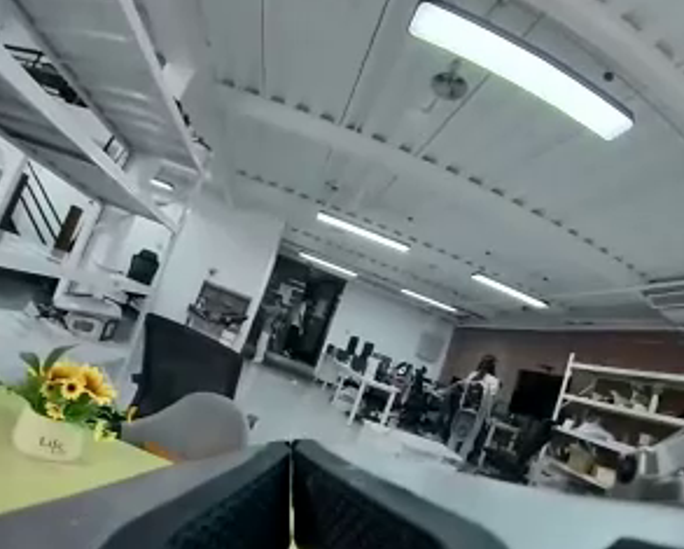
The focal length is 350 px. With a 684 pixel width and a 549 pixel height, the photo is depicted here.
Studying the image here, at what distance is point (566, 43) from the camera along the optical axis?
1.523m

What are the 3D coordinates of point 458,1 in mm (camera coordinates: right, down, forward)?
(643, -1379, 1530)

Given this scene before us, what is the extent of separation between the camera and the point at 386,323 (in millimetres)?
5063

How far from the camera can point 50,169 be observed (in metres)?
1.459

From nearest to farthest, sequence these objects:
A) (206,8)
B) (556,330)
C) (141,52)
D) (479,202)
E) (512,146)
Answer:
(141,52) < (206,8) < (512,146) < (479,202) < (556,330)

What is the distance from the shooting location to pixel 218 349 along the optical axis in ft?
4.176

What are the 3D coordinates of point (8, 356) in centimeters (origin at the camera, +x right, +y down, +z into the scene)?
(-119.5, 31.0, 92.1)

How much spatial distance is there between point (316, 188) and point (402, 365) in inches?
106.81

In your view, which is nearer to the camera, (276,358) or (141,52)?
(141,52)

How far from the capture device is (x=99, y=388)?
508 mm

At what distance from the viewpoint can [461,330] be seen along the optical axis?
18.841ft

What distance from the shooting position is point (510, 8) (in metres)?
1.459

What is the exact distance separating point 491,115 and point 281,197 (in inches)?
126.29

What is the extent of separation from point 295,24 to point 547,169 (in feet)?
7.008

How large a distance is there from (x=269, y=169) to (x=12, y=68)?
3.921m

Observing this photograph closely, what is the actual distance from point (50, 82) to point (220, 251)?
428.6 cm

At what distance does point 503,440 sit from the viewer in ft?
15.143

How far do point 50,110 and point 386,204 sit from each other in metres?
3.699

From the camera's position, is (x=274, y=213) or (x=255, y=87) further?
(x=274, y=213)

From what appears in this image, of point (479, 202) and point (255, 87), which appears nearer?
point (255, 87)

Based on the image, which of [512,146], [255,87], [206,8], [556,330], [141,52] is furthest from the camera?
[556,330]

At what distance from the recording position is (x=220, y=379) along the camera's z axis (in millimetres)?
1291

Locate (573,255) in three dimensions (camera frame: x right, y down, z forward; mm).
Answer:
(2350, -181, 3360)
